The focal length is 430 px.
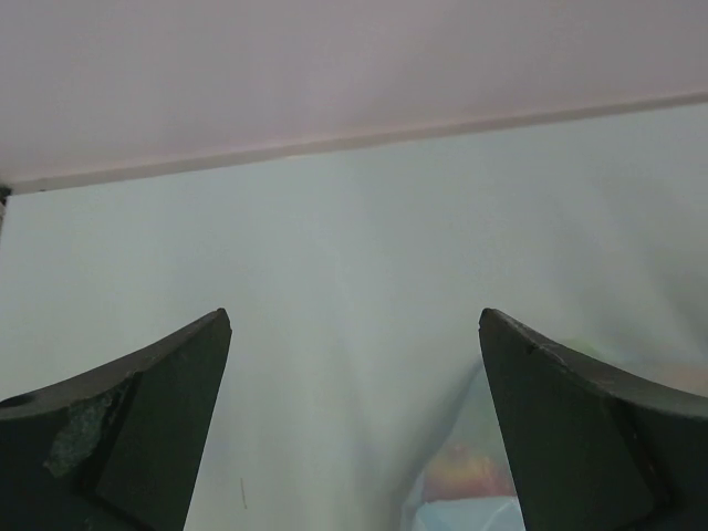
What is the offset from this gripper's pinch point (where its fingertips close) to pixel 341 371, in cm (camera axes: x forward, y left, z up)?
(27.7, 1.4, -8.3)

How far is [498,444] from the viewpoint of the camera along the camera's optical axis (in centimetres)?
40.3

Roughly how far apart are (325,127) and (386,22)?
155mm

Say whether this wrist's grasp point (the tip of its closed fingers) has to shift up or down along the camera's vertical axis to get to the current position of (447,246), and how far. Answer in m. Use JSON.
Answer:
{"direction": "up", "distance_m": 0.044}

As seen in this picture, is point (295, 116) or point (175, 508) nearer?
point (175, 508)

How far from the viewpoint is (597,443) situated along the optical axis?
7.8cm

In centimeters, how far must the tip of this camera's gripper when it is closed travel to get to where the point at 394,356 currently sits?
29.9

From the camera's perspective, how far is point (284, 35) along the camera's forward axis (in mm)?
469

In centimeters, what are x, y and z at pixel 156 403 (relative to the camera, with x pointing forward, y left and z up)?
(9.7, 4.5, -3.0)

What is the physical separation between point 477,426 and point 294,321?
20.7cm

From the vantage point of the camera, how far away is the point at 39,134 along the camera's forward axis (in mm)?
493

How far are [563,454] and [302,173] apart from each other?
0.502 metres

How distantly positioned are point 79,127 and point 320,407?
16.68 inches

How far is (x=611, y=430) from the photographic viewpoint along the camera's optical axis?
0.242 feet

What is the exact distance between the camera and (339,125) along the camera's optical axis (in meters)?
0.590

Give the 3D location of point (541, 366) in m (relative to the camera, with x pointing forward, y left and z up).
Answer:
(0.101, -0.043, -0.023)

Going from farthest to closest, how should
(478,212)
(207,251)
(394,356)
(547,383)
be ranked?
(478,212) → (207,251) → (394,356) → (547,383)

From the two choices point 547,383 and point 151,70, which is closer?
point 547,383

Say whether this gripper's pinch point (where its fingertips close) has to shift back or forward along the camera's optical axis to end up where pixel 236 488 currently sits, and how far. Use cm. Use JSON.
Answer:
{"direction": "forward", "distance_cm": 22.0}

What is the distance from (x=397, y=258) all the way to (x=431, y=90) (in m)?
0.250

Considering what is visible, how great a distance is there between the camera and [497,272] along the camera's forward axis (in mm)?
494

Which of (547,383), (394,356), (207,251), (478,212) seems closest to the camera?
(547,383)

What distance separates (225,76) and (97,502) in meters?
0.502

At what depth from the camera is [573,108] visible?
2.193 feet

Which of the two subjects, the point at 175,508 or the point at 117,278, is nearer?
the point at 175,508

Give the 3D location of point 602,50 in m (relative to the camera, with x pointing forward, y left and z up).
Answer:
(0.595, -0.340, 0.304)

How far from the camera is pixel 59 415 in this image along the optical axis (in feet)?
0.215
